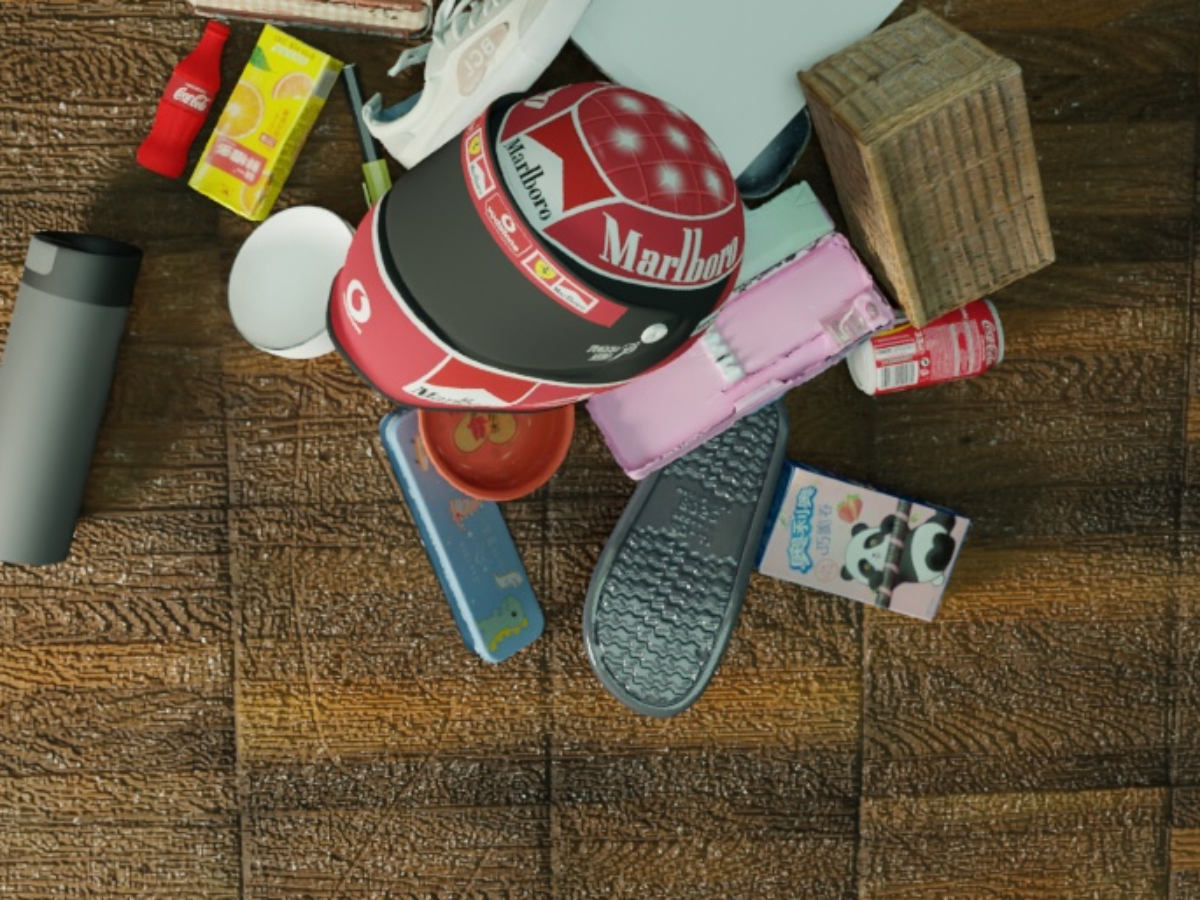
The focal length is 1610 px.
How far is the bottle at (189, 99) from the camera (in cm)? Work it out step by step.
Edges: (221, 22), (156, 173)
Actual size ≈ 12.3 cm
Size in pixels = √((221 - 156)² + (173 - 22)²) = 164 px
Depth = focal length · actual size / size in pixels = 1610 · 12.3 / 164 = 120.8 cm
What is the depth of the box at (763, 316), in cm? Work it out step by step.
Edges: (592, 419), (851, 248)
Actual size ≈ 23.4 cm
Size in pixels = √((851 - 592)² + (419 - 248)²) = 310 px
Depth = focal length · actual size / size in pixels = 1610 · 23.4 / 310 = 121.5 cm
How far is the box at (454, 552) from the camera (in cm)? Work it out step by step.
Edges: (410, 409), (513, 655)
Actual size ≈ 20.5 cm
Size in pixels = √((513 - 410)² + (655 - 409)²) = 267 px
Depth = focal length · actual size / size in pixels = 1610 · 20.5 / 267 = 123.6 cm
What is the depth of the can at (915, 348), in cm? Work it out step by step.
Edges: (851, 379), (1002, 328)
Actual size ≈ 12.0 cm
Size in pixels = √((1002 - 851)² + (379 - 328)²) = 159 px
Depth = focal length · actual size / size in pixels = 1610 · 12.0 / 159 = 121.5 cm
